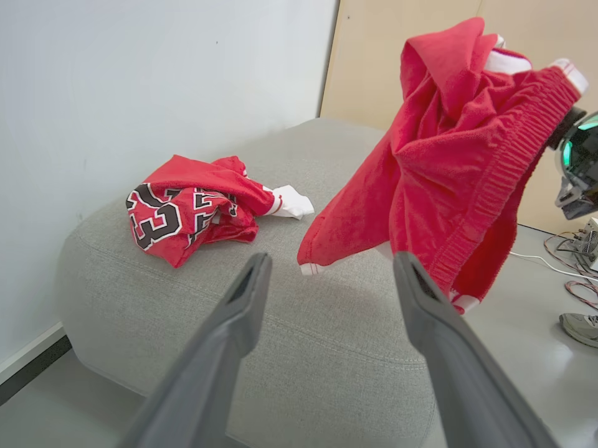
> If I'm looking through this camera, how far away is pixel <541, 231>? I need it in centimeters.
Pixel <541, 231> sits about 137.8 cm away.
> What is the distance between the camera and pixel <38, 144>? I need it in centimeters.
About 46.5 cm.
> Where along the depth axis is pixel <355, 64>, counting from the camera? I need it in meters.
Pixel <355, 64> sits about 1.282 m away.
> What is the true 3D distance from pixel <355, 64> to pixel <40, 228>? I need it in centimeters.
Around 122.0 cm, point to point.
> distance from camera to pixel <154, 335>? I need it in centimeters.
Around 37.0 cm.
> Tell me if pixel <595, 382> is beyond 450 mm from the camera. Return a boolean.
True
